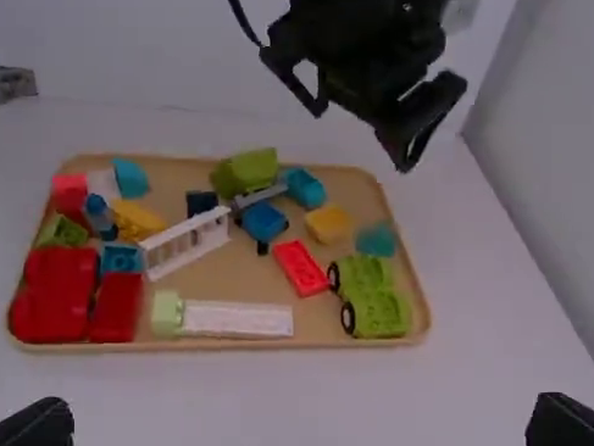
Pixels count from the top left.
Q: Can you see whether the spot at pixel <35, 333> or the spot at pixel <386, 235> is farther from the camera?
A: The spot at pixel <386, 235>.
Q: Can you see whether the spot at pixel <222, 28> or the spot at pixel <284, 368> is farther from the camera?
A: The spot at pixel <222, 28>.
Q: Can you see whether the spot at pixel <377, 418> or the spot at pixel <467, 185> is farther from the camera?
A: The spot at pixel <467, 185>.
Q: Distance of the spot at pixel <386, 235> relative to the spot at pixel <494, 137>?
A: 30.0 cm.
